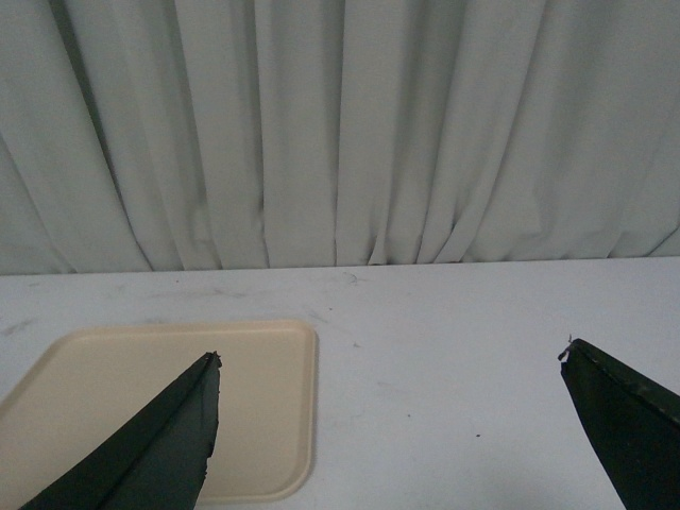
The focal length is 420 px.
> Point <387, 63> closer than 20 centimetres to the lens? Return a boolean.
false
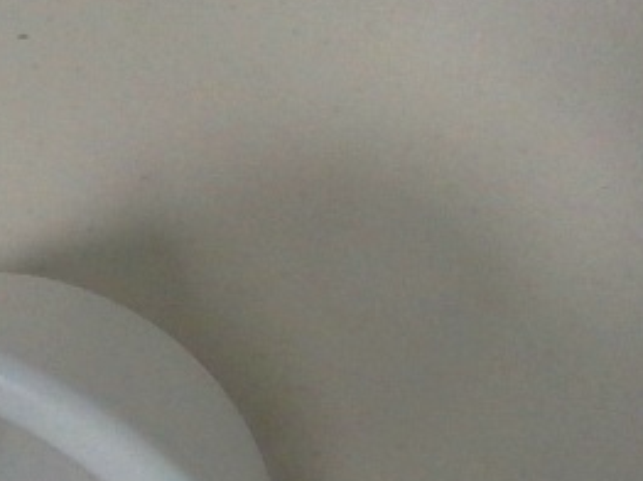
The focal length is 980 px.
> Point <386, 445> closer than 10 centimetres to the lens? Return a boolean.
false
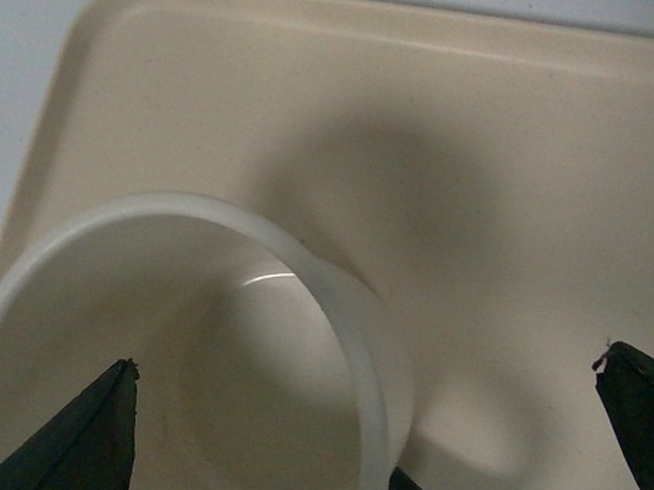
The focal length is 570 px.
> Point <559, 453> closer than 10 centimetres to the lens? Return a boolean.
false
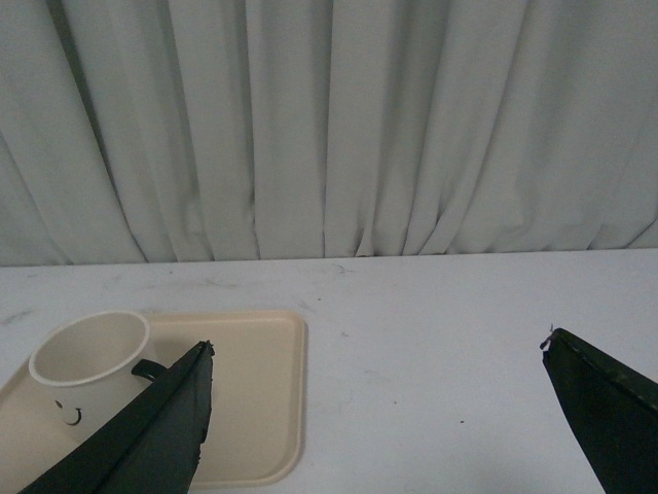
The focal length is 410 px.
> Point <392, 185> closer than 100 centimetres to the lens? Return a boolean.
true
